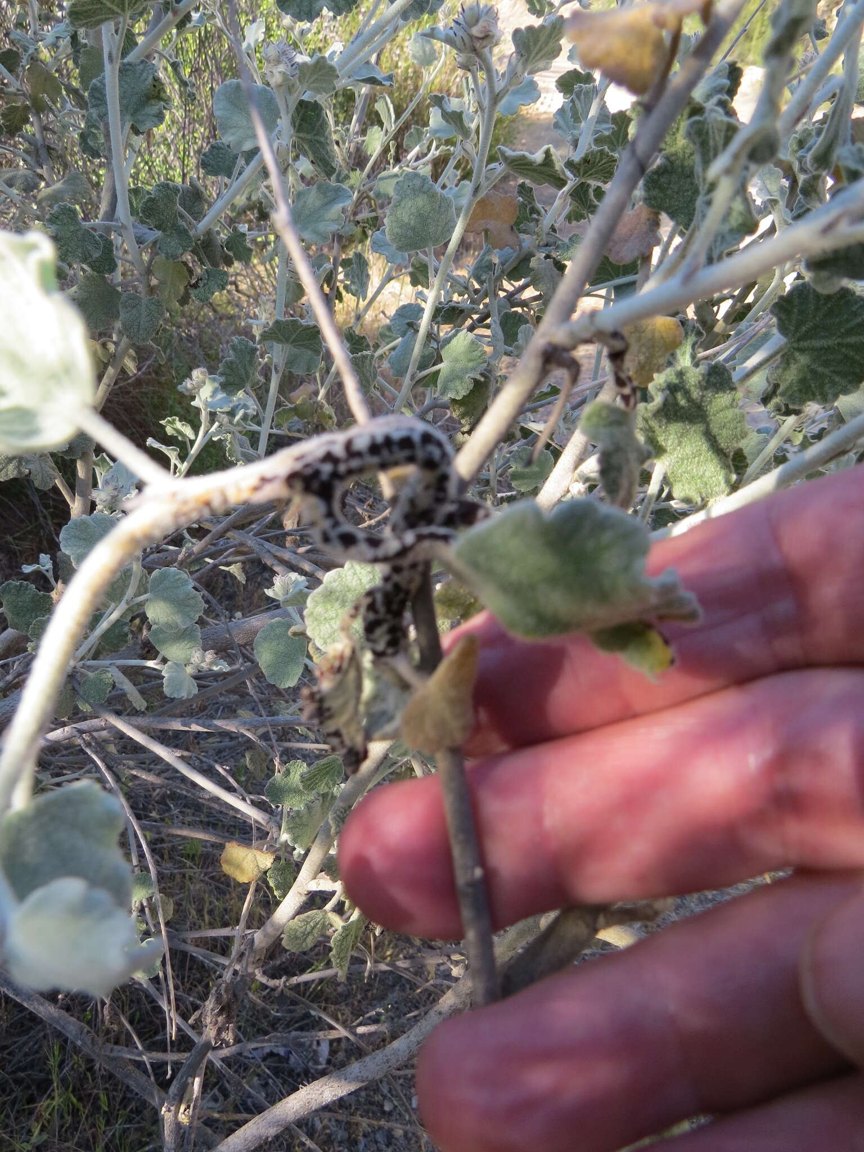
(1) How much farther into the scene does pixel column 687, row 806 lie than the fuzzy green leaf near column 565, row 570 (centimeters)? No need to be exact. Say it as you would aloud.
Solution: Eight centimetres
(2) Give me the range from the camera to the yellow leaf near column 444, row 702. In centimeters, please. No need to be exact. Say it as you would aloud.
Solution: Fourteen centimetres
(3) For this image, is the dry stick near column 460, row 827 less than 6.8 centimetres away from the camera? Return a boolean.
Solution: False
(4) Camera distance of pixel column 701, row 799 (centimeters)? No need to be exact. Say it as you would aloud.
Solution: Twenty-one centimetres
